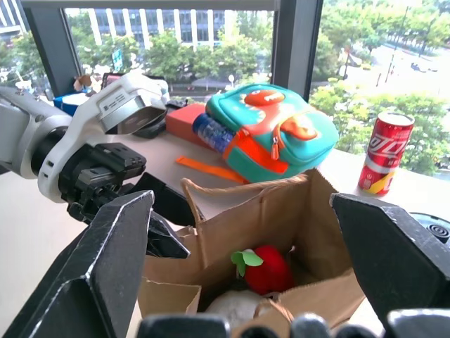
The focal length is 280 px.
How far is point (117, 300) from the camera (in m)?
0.067
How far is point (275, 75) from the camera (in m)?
0.795
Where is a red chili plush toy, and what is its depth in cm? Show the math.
Pixel: (263, 267)
Endpoints: (245, 280), (283, 258)
Size in pixels = sqrt((283 - 245)^2 + (280 - 258)^2) = 44 px
Physical size ≈ 4.6 cm
Depth = focal length * physical size / size in pixels = 280 * 4.6 / 44 = 29.3 cm
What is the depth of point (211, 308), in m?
0.273
